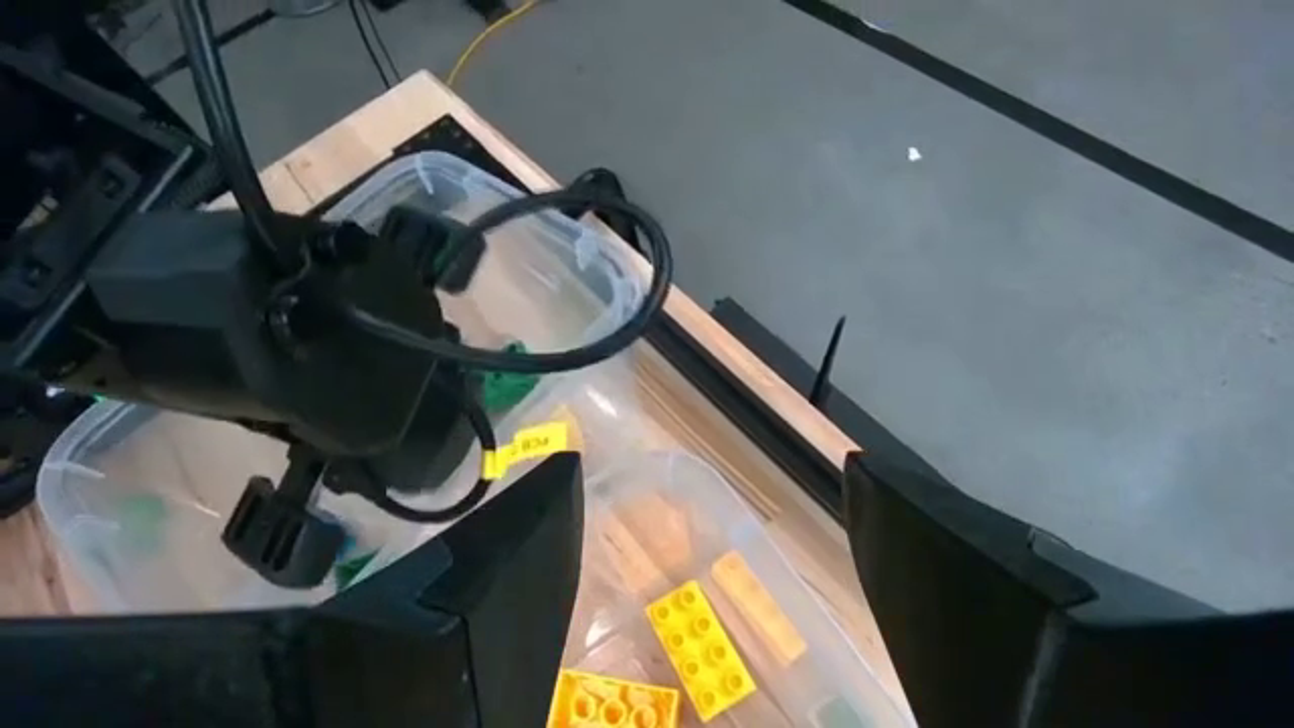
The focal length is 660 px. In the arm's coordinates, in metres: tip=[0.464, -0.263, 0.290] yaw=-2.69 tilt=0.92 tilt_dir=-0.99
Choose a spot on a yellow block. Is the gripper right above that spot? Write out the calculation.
Yellow block: pixel (712, 670)
Going straight down, the gripper lands at: (762, 675)
Gap right in the picture: about -0.027 m
Gap up in the picture: about 0.002 m
Picture right, in the arm's axes = (cos(yaw), sin(yaw)) = (cos(-2.69), sin(-2.69)) = (-0.900, -0.436)
Picture up, in the arm's axes = (-sin(yaw), cos(yaw)) = (0.436, -0.900)
Move = gap right * picture right + gap up * picture up = -0.027 * (-0.900, -0.436) + 0.002 * (0.436, -0.900) = (0.025, 0.010) m
Target = tip + move = (0.464, -0.263) + (0.025, 0.010) = (0.489, -0.253) m
Length of the move = sqrt(0.025^2 + 0.010^2) = 0.027 m
Lined up (within 0.02 m)? 0.027 >= 0.02, so no
